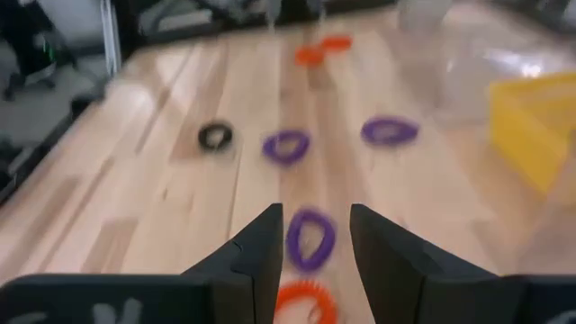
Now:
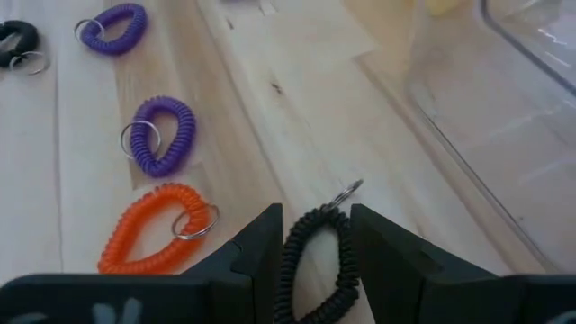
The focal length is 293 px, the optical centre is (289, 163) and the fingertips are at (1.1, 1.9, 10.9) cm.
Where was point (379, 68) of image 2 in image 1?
[493, 240]
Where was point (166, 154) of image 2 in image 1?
[311, 255]
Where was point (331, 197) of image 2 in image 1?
out of view
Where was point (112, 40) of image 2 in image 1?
[283, 152]
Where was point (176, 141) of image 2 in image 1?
[322, 247]
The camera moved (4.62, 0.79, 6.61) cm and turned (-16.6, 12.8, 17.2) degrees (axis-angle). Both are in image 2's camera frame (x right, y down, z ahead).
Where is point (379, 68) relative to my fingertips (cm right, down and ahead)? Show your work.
Match in image 1: (493, 240)
Lens distortion: small
Without the rotation = (493, 240) rotated by (16.6, -12.8, -17.2) degrees = (407, 104)
Shift in y = 104 − 68 = 36 px
Pixels from centre = 104 − 163 = -59 px
Depth = (focal length × move down − pixels from centre × move ahead) ÷ shift = (293 × 0.79 − (-59) × 6.61) ÷ 36 = (231.47 − (-389.99)) ÷ 36 = 621.46 ÷ 36 = 17.3 cm
Right of the camera = (x − centre x) × depth ÷ focal length = (379 − 289) × 17.3 ÷ 293 = 5.3 cm
Down from the camera = (y − centre y) × depth ÷ focal length = (68 − 163) × 17.3 ÷ 293 = -5.6 cm
From the fingertips = (right, down, depth) − fingertips = (5.3, -5.6, 17.3) − (1.1, 1.9, 10.9) = (4.2, -7.5, 6.4) cm
If I closed now, would that point be between the fingertips? no
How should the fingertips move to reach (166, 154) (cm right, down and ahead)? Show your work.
Match in image 1: (311, 255)
Lens distortion: small
Without the rotation = (311, 255) rotated by (16.6, -12.8, -17.2) degrees = (259, 168)
Shift in x = 259 − 166 = 93 px
Pixels from centre = 259 − 289 = -30 px
Depth = (focal length × move right − pixels from centre × move ahead) ÷ shift = (293 × 4.62 − (-30) × 6.61) ÷ 93 = (1353.66 − (-198.3)) ÷ 93 = 1551.96 ÷ 93 = 16.7 cm
Right of the camera = (x − centre x) × depth ÷ focal length = (166 − 289) × 16.7 ÷ 293 = -7.0 cm
Down from the camera = (y − centre y) × depth ÷ focal length = (154 − 163) × 16.7 ÷ 293 = -0.5 cm
From the fingertips = (right, down, depth) − fingertips = (-7.0, -0.5, 16.7) − (1.1, 1.9, 10.9) = (-8.1, -2.4, 5.8) cm
If I closed now, would that point be between the fingertips? no
